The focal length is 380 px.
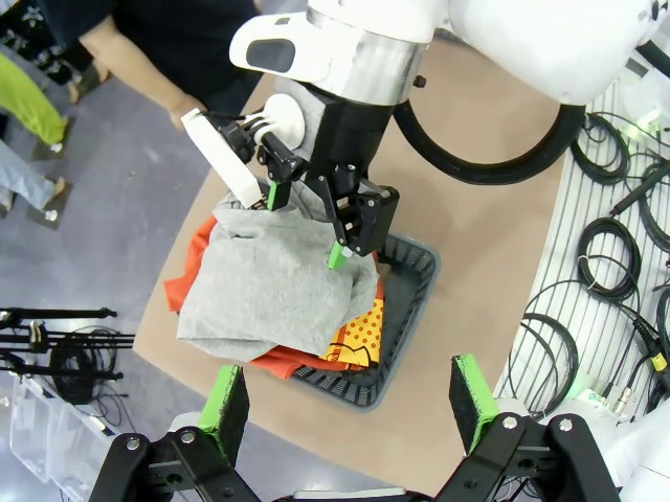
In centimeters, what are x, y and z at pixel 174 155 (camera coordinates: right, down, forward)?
(-77.7, -47.1, 168.0)

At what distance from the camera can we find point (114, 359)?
1536 mm

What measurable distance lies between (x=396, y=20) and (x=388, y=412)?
52.1cm

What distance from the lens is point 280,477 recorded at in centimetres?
136.5

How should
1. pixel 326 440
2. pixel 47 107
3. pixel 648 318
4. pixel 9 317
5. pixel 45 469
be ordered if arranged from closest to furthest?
pixel 326 440 → pixel 648 318 → pixel 9 317 → pixel 45 469 → pixel 47 107

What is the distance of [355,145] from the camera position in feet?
0.874

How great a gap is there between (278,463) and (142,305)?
2.999 feet

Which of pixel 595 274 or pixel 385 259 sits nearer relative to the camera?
pixel 385 259

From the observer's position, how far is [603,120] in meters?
0.719

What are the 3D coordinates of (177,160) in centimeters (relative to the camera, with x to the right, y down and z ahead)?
(-75.3, -44.0, 167.0)

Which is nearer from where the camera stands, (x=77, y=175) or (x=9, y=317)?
(x=9, y=317)

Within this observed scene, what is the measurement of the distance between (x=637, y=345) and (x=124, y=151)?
222.0 cm

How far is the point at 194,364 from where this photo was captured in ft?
1.949

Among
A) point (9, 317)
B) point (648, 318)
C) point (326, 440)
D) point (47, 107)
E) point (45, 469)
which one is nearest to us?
point (326, 440)

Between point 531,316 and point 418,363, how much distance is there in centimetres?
28.7

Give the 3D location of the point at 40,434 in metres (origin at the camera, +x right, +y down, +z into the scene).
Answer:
(-1.616, 0.997, 1.439)

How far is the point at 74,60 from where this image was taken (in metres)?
1.721

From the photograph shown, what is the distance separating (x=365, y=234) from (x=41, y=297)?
2186 mm

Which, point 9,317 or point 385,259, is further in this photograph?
point 9,317

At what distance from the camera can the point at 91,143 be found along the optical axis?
70.59 inches

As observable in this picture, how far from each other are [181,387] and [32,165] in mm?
1773

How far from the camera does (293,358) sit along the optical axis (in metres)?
0.436

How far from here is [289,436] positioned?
1.809ft
